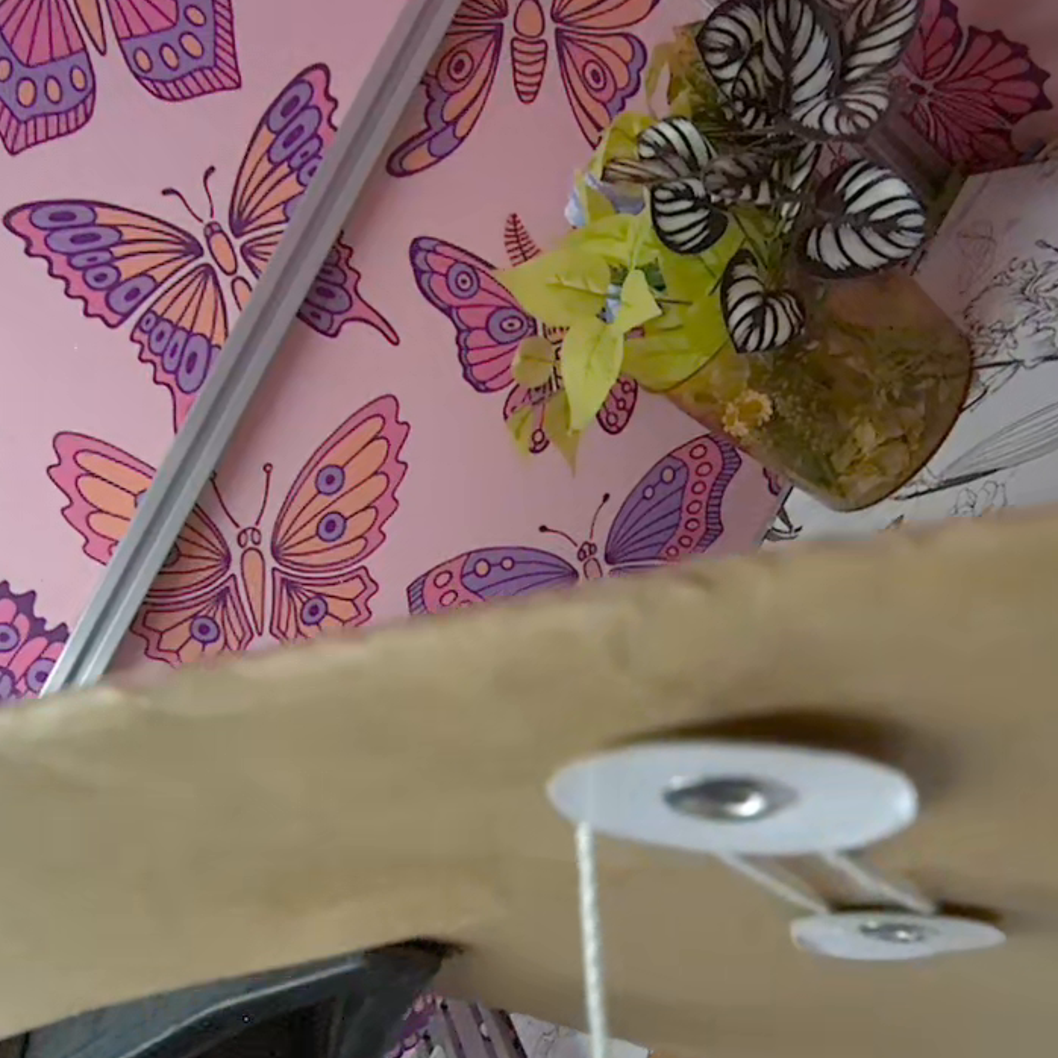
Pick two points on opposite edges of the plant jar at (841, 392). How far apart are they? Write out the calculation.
Real span ≈ 15.0 cm
Endpoints: (754, 457), (947, 315)
Span in pixels = √((947 − 754)² + (457 − 315)²) = 240 px
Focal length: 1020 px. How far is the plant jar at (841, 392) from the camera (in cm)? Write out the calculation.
Depth = focal length × real span ÷ span in pixels = 1020 × 15.0 ÷ 240 = 63.8 cm
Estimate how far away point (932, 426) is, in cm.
67.0
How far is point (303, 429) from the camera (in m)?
0.742
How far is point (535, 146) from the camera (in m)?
0.751
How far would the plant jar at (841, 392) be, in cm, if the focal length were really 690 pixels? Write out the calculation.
Depth = focal length × real span ÷ span in pixels = 690 × 15.0 ÷ 240 = 43.1 cm
